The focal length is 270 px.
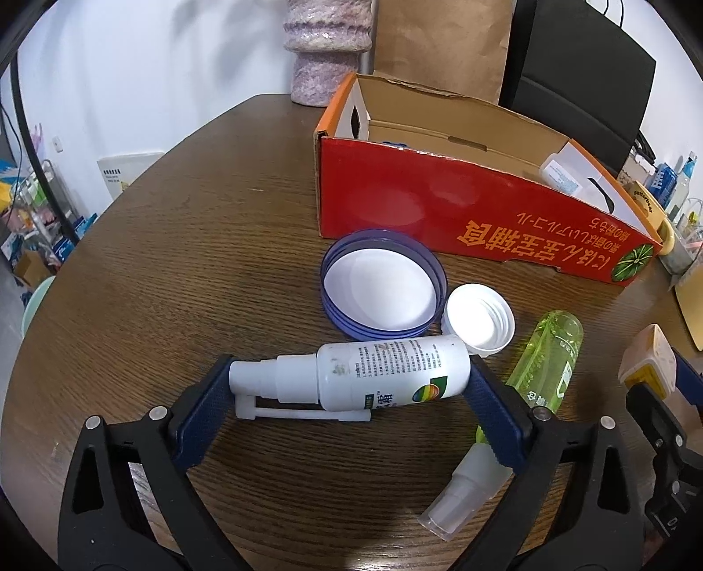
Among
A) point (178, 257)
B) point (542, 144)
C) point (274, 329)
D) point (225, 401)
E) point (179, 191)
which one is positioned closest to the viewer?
point (225, 401)

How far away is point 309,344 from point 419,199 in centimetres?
9.3

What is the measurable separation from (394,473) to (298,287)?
0.345ft

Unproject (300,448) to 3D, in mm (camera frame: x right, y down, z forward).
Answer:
(-21, 71, 96)

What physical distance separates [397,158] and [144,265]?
17.2 centimetres

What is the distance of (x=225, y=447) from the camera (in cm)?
9.1

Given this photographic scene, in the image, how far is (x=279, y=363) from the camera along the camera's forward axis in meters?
0.096

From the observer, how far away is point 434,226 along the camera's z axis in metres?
0.151

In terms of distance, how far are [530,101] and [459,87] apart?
109 mm

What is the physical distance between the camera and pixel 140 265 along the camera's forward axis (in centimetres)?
14.6

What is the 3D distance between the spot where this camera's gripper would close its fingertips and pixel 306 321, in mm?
26

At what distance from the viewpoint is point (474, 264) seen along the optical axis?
0.168 meters

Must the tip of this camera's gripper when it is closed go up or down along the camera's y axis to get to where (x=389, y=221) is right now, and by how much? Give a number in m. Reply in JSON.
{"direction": "up", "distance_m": 0.068}

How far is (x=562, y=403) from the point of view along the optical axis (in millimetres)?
108

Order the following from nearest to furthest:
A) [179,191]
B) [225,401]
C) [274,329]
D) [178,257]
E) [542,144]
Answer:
[225,401] < [274,329] < [178,257] < [179,191] < [542,144]

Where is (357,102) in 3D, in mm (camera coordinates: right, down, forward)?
(8, -175, 228)

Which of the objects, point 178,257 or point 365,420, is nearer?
point 365,420

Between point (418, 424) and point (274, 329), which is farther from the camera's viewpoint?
point (274, 329)

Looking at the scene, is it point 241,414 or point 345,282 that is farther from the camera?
point 345,282

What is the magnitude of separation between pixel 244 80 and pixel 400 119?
1.165ft

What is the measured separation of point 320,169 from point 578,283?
0.724 ft

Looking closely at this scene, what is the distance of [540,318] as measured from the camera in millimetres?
145

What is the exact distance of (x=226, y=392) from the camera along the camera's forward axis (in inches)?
3.58

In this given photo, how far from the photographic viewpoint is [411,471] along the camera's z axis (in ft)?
0.300

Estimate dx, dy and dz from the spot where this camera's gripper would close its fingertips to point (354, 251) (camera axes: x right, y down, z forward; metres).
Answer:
(0.003, -0.051, 0.029)

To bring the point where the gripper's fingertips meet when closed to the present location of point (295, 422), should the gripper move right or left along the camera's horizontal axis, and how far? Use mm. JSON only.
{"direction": "left", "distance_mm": 23}

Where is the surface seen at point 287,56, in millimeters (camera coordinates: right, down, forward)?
(-113, -404, 359)
